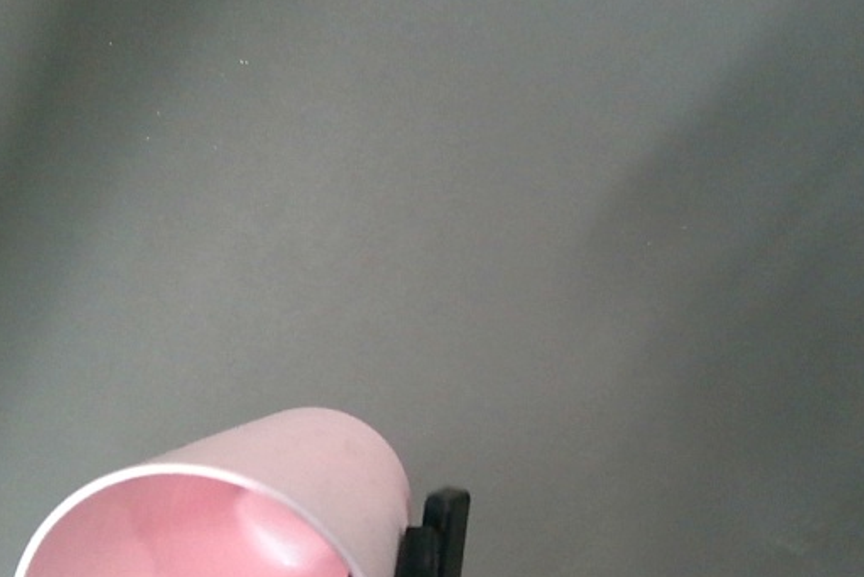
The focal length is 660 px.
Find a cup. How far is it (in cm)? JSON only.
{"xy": [212, 552], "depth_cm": 19.6}
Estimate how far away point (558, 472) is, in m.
0.579
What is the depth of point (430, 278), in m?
0.531
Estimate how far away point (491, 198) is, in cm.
50.0
